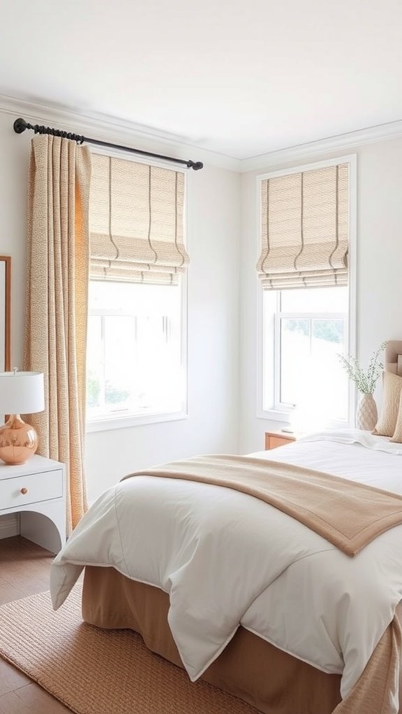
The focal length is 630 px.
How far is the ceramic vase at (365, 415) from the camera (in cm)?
416.4
